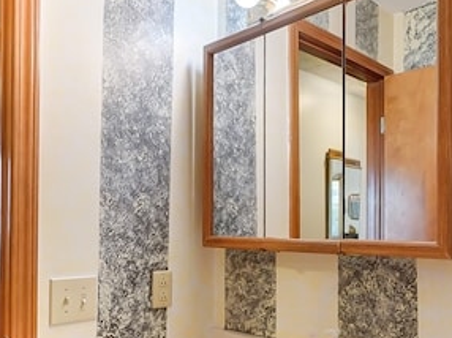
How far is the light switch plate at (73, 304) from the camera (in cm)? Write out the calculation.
Edges: (73, 276), (73, 324)
Physical size ≈ 13.2 cm
Size in pixels = 324 − 276 = 48 px
Focal length ≈ 450 px
Depth = focal length × physical size ÷ size in pixels = 450 × 13.2 ÷ 48 = 123.8 cm
